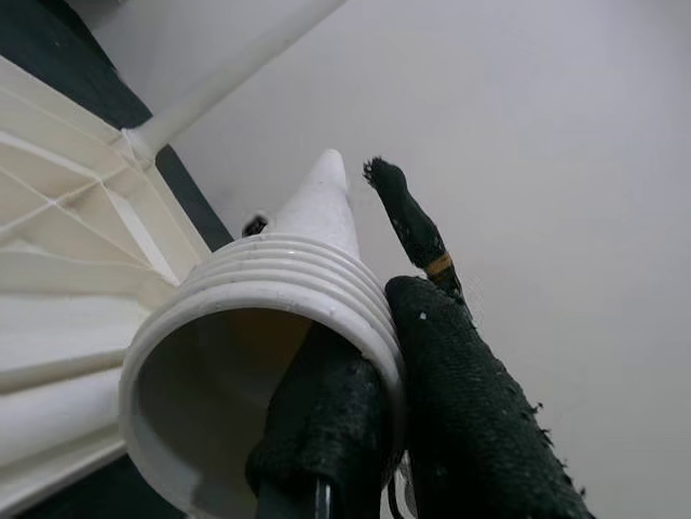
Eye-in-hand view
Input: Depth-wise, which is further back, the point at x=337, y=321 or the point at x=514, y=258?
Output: The point at x=514, y=258.
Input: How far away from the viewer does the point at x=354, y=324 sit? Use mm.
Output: 63 mm.
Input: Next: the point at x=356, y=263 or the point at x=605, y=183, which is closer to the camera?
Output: The point at x=356, y=263.
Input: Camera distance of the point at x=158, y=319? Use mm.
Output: 65 mm.
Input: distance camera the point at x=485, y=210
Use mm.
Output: 811 mm.
